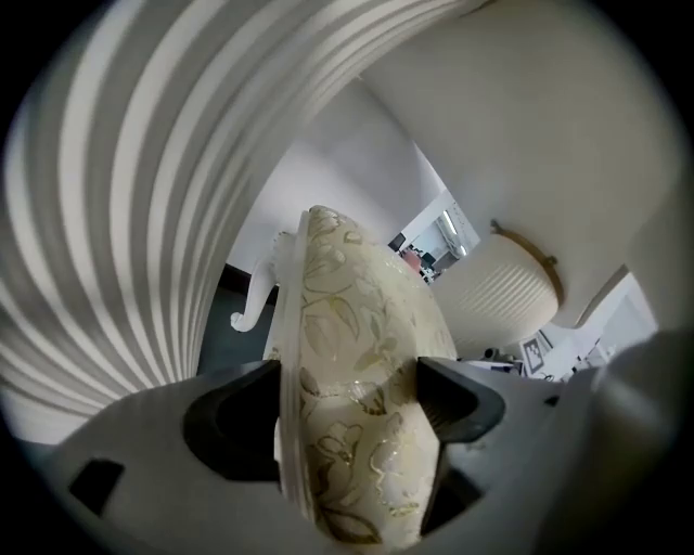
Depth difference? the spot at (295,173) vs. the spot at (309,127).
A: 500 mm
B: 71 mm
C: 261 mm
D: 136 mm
B
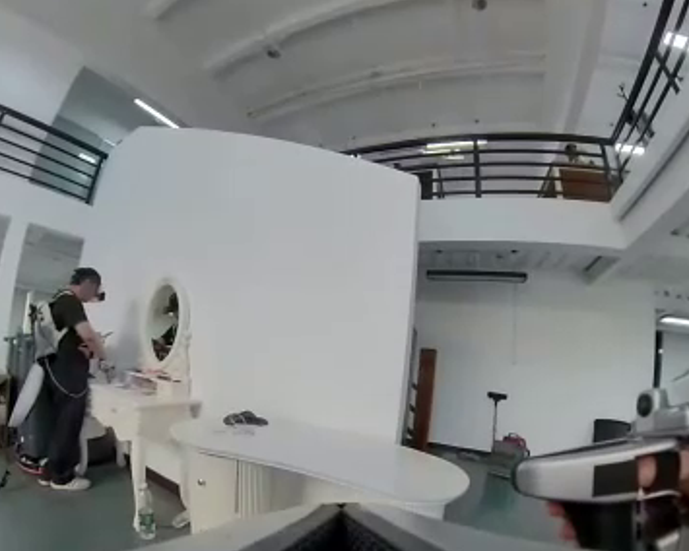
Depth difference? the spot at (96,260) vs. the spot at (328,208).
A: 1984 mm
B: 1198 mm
B
